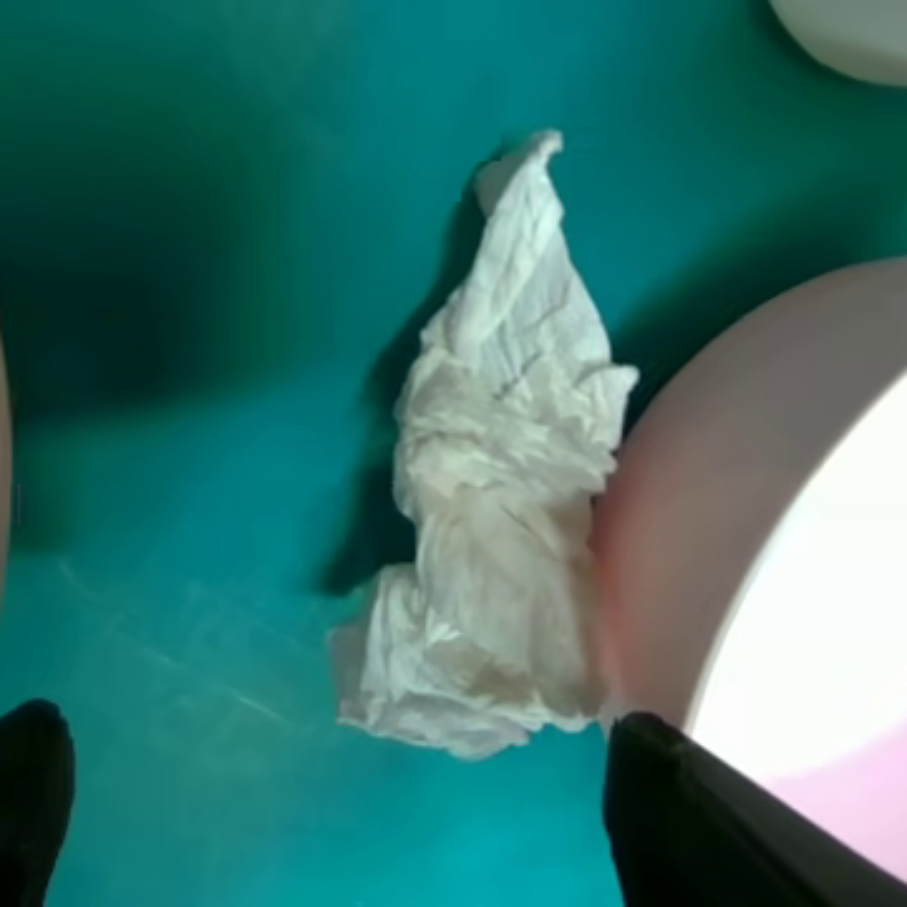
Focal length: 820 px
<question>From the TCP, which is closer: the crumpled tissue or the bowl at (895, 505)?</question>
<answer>It would be the crumpled tissue.</answer>
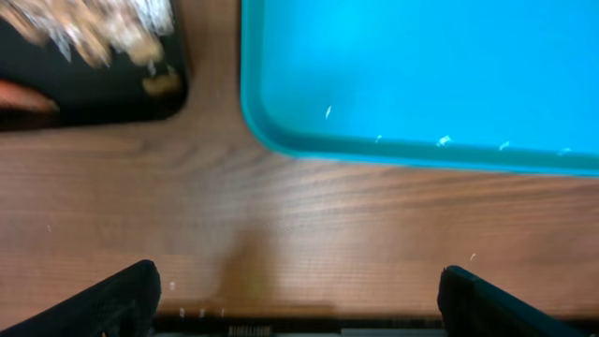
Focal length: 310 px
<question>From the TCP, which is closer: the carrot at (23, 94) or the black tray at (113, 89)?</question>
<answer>It would be the black tray.</answer>
